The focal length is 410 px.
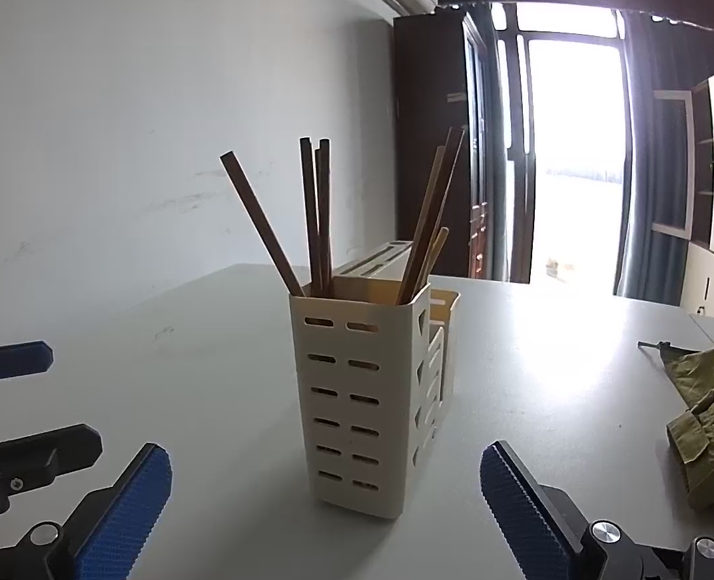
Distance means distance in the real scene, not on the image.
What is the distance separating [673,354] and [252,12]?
1.454 meters

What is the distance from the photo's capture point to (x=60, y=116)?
2.127 feet

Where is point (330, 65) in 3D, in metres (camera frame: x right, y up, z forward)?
(-0.102, 0.983, 1.598)

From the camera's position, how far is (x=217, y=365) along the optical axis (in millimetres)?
515

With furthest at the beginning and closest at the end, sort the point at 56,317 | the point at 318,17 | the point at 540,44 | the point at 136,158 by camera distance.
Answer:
the point at 540,44 > the point at 318,17 > the point at 136,158 > the point at 56,317

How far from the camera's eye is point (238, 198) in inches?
47.28

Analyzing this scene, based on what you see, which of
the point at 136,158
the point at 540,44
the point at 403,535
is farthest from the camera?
the point at 540,44

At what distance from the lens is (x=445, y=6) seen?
266.9 centimetres

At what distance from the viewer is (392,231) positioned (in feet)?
7.771

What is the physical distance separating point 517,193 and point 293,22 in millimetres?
2318

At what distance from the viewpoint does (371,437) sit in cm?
24.1

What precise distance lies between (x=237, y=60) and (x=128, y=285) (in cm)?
77.0

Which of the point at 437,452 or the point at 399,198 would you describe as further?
the point at 399,198

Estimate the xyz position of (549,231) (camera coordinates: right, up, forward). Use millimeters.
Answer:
(1566, 512, 3076)

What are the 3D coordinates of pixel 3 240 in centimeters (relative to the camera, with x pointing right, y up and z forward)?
(-67.3, 12.5, 57.2)

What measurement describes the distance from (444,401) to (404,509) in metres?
0.122

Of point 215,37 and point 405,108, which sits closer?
point 215,37

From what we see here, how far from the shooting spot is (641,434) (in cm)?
32.4

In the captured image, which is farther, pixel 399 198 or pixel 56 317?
pixel 399 198

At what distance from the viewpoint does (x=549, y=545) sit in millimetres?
66

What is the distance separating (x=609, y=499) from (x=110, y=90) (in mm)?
1111

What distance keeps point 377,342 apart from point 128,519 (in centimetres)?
16.9

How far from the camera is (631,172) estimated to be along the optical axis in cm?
249.0
